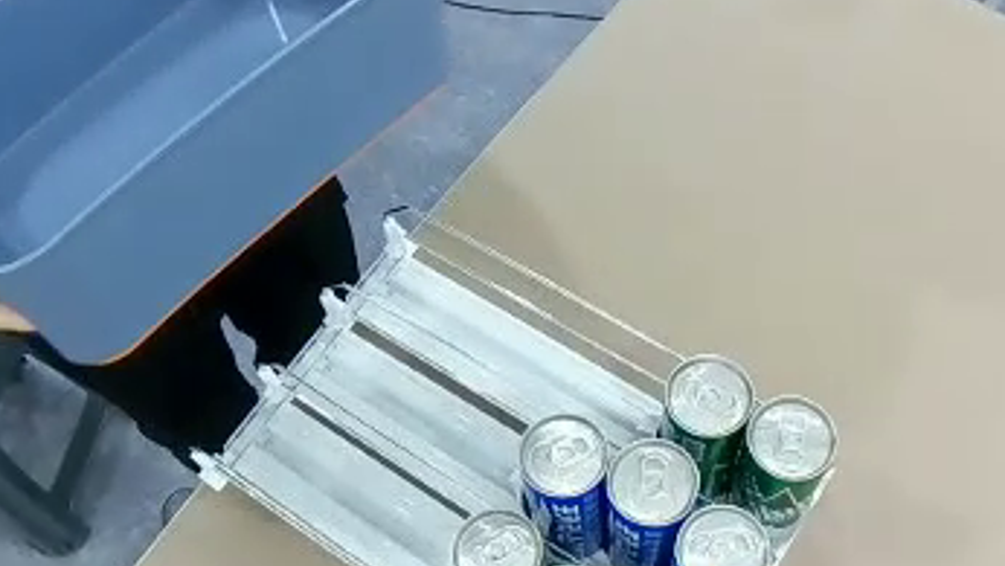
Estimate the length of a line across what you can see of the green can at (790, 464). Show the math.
Actual span ≈ 4.8 cm
Edges: (745, 440), (819, 481)
Span in the image = sqrt((819 - 745)^2 + (481 - 440)^2) = 85 px
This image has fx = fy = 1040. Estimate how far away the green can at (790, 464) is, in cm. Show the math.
Distance from the camera = focal length * actual span / span in the image = 1040 * 4.8 / 85 = 58.7 cm
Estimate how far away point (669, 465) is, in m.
0.576
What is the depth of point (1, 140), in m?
0.538
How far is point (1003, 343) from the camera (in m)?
0.744
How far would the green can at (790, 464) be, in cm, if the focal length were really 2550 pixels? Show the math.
Distance from the camera = focal length * actual span / span in the image = 2550 * 4.8 / 85 = 144.0 cm
